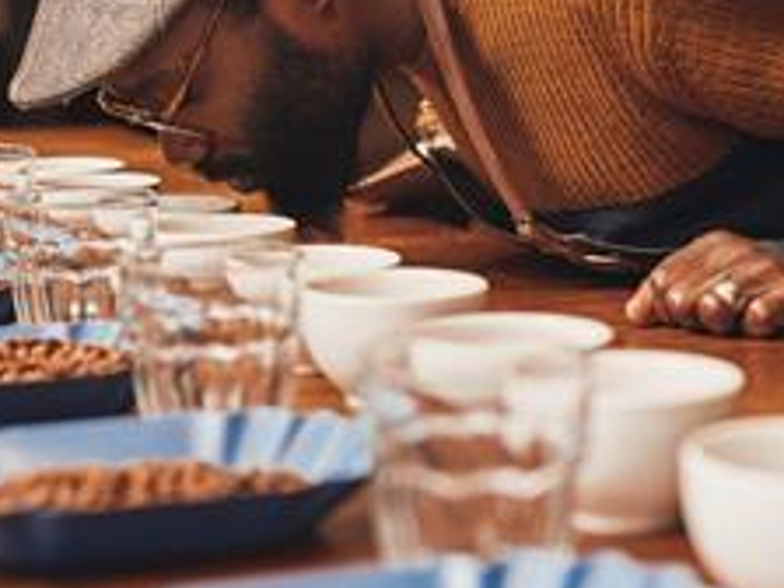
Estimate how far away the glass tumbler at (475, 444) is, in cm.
98.4
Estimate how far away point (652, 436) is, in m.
1.122
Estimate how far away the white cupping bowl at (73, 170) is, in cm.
230.3
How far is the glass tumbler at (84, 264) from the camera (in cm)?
158.2
